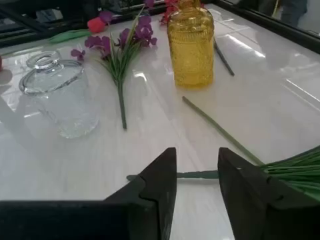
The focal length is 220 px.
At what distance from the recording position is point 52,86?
23.2cm

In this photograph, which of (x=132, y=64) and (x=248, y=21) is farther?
(x=248, y=21)

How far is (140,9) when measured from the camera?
672mm

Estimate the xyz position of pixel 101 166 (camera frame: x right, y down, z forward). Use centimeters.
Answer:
(-6.4, 5.1, 24.0)

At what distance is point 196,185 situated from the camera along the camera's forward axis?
202 mm

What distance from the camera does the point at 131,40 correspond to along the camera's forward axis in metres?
0.44

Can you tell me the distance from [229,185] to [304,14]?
13.065 feet

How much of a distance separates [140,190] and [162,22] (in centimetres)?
58.8

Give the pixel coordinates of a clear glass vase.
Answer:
(58, 100)

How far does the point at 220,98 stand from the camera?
0.30 m

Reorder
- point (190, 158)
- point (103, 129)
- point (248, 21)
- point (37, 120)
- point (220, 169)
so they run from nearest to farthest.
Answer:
1. point (220, 169)
2. point (190, 158)
3. point (103, 129)
4. point (37, 120)
5. point (248, 21)

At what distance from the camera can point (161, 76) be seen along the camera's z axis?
370 millimetres

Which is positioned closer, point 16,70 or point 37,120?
point 37,120

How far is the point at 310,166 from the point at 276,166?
29mm

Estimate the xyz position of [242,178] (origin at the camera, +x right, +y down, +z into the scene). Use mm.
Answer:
(28, 20, 71)

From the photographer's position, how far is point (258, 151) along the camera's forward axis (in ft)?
0.72

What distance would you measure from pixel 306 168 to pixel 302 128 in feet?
0.22

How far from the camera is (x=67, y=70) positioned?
0.804 feet
